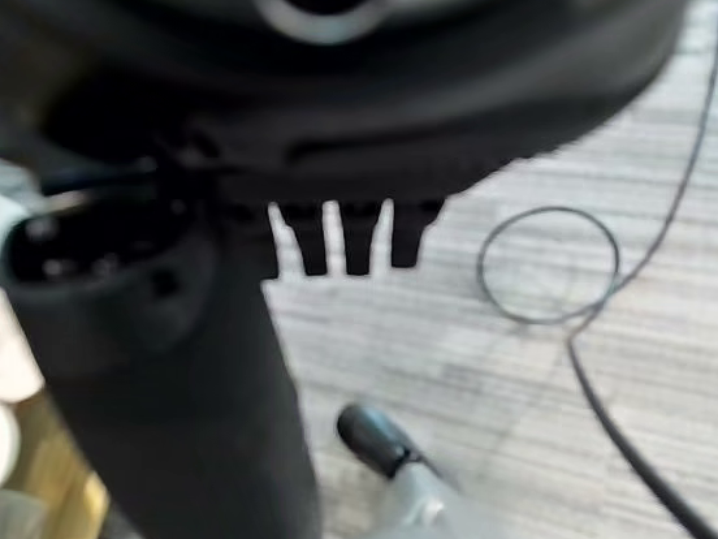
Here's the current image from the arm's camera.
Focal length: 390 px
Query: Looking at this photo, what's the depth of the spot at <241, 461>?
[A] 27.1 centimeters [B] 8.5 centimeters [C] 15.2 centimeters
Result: B
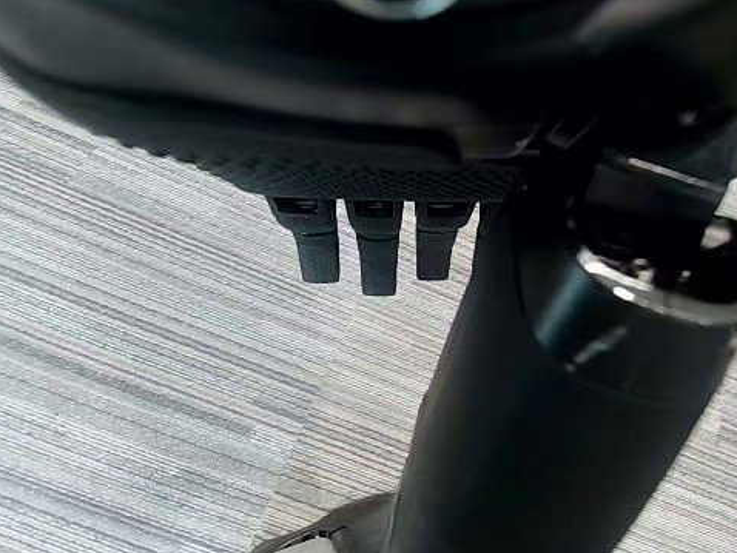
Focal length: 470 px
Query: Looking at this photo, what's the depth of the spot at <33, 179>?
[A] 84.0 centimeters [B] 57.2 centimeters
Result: B
